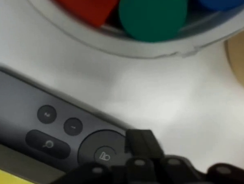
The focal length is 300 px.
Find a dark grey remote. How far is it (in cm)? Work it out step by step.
Location: (54, 129)
Opposite edges: (35, 158), (62, 99)
Apparent span = √((62 - 35)² + (158 - 99)²) = 65 px
Actual span ≈ 4.6 cm
Distance from the camera = focal length × actual span / apparent span = 300 × 4.6 / 65 = 21.2 cm
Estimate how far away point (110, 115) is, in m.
0.21
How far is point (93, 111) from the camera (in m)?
0.21
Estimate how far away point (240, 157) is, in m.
0.22
